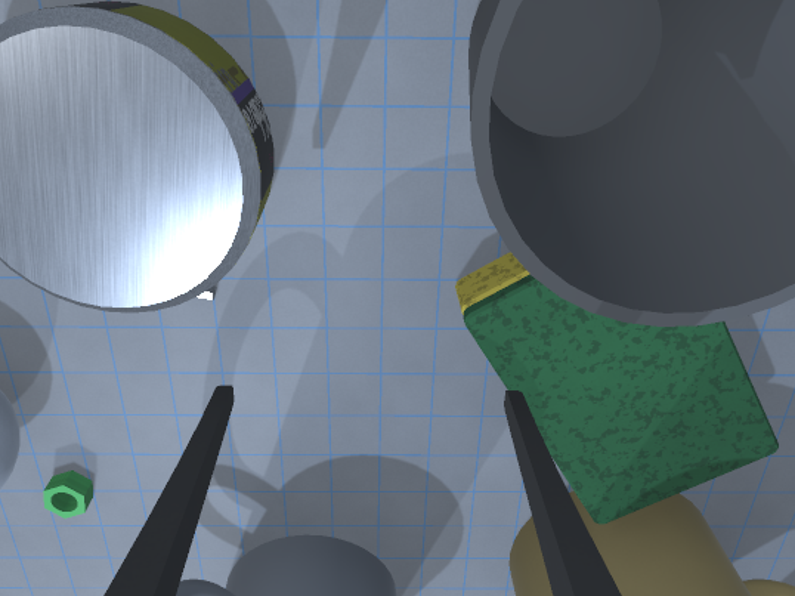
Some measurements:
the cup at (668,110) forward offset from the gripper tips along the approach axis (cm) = 5.3
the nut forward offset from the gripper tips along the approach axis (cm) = 6.8
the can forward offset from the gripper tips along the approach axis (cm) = 3.7
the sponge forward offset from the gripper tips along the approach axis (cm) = 4.6
